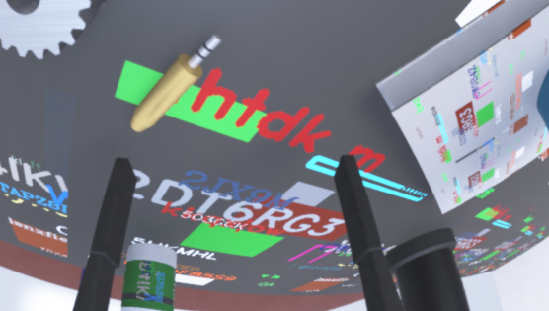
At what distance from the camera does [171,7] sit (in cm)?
7.8

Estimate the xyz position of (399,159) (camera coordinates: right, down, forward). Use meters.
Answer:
(0.072, 0.003, 0.160)

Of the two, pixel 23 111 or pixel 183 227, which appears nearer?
pixel 23 111

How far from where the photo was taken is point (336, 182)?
111 millimetres

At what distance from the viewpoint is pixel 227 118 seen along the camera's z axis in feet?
0.391

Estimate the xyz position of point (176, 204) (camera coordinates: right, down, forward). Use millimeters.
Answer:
(-59, 31, 170)

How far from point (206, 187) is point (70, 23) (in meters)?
0.114

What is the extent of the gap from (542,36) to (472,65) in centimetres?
4.3

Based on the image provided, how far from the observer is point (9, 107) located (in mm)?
94

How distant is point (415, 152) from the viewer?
12.6 cm

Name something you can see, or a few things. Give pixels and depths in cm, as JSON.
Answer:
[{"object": "plug", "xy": [171, 86], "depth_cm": 9.1}, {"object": "book", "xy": [509, 60], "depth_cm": 8.8}, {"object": "bottle", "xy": [148, 298], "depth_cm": 18.9}]

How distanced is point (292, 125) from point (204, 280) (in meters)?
0.264

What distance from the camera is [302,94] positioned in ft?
0.373

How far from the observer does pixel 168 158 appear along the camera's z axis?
13.5 cm

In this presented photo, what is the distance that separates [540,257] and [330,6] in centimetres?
148.8

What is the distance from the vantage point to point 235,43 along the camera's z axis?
9.2cm
